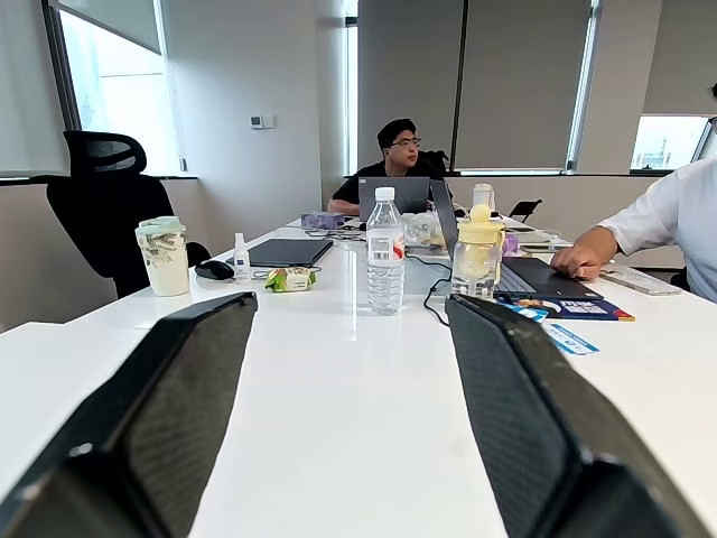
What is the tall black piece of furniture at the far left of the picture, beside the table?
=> An office chair
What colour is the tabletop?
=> The tabletop is white.
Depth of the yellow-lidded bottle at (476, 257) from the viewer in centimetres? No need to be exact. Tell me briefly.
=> It's about 62 cm away.
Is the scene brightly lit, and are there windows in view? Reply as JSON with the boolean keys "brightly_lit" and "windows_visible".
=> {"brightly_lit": true, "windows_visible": true}
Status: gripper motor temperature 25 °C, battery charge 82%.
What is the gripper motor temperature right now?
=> 25 °C
